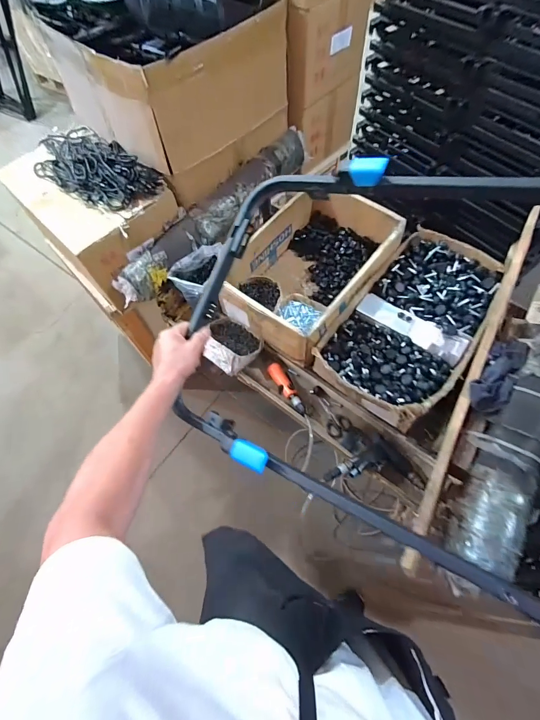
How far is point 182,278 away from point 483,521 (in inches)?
38.89

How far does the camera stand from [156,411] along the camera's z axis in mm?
530

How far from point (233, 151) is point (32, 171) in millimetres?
653

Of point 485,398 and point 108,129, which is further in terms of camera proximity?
point 108,129

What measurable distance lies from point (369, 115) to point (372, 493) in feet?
5.948

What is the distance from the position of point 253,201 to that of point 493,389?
0.659 metres

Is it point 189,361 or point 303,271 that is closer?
point 189,361

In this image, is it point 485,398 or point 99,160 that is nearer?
point 485,398

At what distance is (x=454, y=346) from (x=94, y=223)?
3.441 feet

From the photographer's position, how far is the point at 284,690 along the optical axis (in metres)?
0.251

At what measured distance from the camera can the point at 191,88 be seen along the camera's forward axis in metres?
0.903

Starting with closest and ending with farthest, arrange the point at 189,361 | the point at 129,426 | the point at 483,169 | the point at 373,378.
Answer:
the point at 129,426, the point at 189,361, the point at 373,378, the point at 483,169

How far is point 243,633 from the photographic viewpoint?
290 millimetres

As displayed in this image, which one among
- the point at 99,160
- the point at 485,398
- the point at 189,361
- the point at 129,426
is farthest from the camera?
the point at 99,160

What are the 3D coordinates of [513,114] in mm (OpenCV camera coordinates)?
(886, -893, 1234)

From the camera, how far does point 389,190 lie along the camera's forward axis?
1681 mm

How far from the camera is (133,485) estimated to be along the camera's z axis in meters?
0.450

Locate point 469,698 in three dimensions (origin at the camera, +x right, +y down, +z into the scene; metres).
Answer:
(0.706, 1.199, 1.203)

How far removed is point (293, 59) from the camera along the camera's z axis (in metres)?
1.105

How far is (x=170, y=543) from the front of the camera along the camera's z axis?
1.279m

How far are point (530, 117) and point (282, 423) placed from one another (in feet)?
4.946

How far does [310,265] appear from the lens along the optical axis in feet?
3.858

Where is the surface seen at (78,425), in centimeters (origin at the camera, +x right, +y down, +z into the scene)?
(-91.1, 31.3, 161.7)
